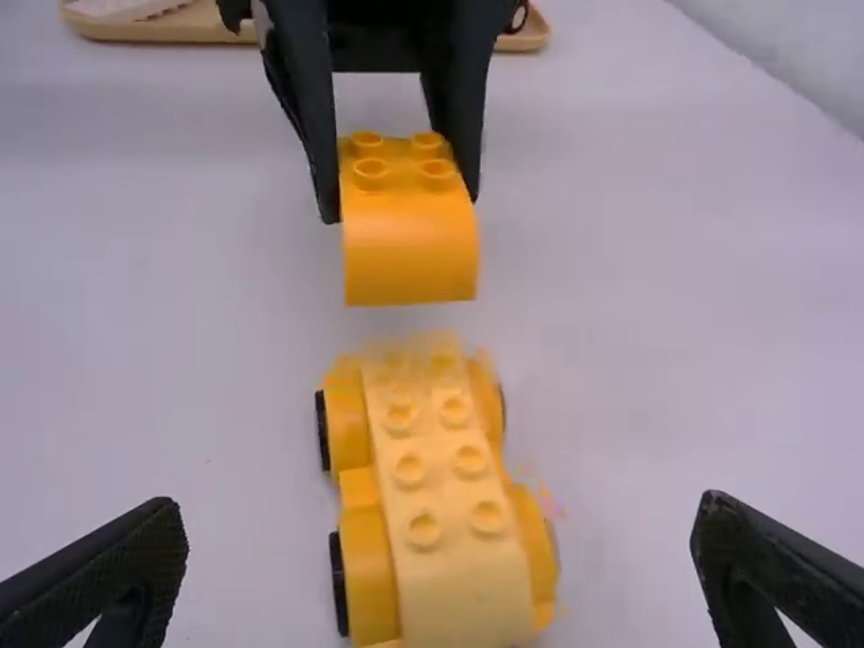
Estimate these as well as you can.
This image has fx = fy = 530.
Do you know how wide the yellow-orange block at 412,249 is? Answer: About 3.0 cm across.
